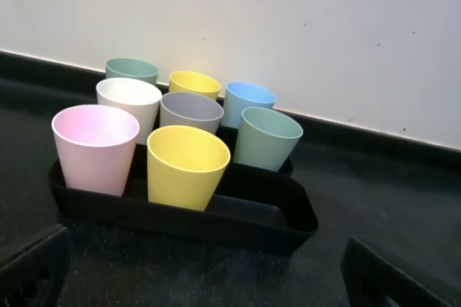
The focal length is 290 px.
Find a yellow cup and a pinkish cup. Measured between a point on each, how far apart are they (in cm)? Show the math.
Yellow cup: pixel (187, 151), depth ≈ 29.3 cm
Pinkish cup: pixel (95, 128), depth ≈ 28.1 cm
Difference across the image ≈ 9.3 cm
Depth difference = 29.3 - 28.1 = 1.2 cm
Distance = √(difference across the image² + depth difference²) = √(9.3² + 1.2²) = 9.4 cm
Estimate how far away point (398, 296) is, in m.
0.063
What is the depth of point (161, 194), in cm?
25.9
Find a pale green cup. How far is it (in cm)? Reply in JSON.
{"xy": [280, 128], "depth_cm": 37.0}
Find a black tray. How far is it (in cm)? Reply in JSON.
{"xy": [270, 208], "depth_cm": 34.6}
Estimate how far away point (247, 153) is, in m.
0.345
